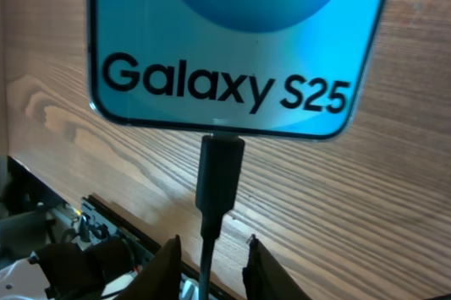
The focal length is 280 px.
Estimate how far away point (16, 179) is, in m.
2.144
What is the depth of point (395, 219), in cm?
24.1
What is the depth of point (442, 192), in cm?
22.0
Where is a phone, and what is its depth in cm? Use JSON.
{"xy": [239, 67], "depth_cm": 6.7}
